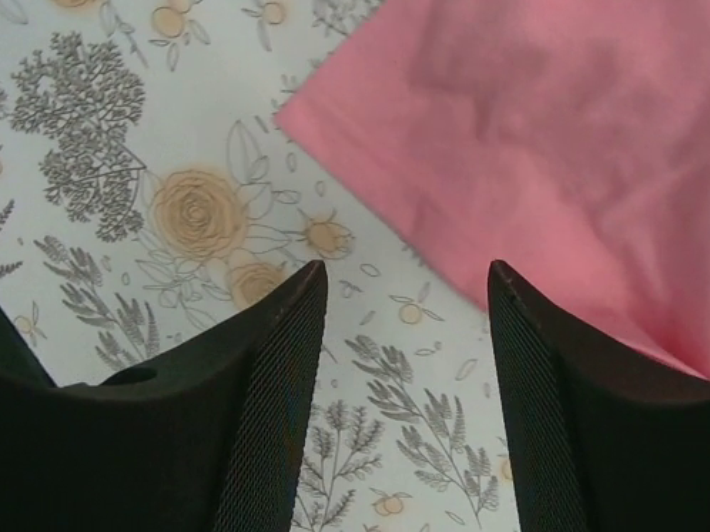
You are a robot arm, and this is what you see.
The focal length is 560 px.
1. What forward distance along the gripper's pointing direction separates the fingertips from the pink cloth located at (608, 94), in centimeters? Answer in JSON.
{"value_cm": 8.2}
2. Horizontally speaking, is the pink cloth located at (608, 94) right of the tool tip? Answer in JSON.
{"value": true}
